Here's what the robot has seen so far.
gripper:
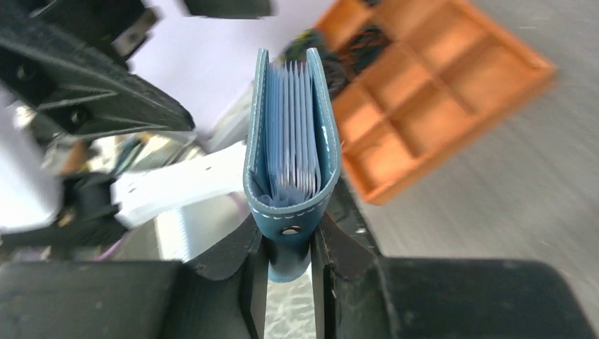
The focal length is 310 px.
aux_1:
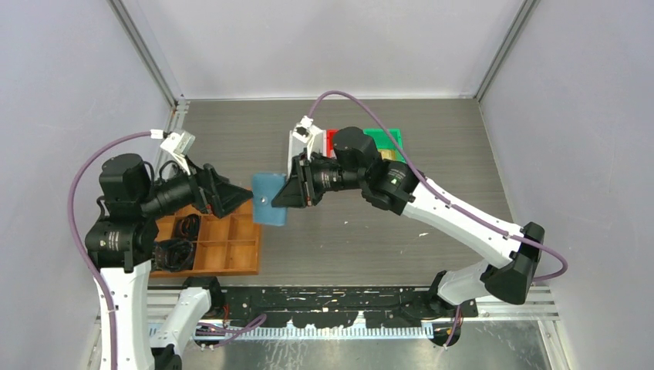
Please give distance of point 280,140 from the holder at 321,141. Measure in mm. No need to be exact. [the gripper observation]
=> 14 millimetres
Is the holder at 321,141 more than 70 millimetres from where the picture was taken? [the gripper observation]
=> Yes
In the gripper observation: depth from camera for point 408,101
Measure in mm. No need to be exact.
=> 427 millimetres
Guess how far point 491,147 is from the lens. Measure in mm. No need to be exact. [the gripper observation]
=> 382 millimetres
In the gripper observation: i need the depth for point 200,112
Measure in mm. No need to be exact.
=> 760 millimetres
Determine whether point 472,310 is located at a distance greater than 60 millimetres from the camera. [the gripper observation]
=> No
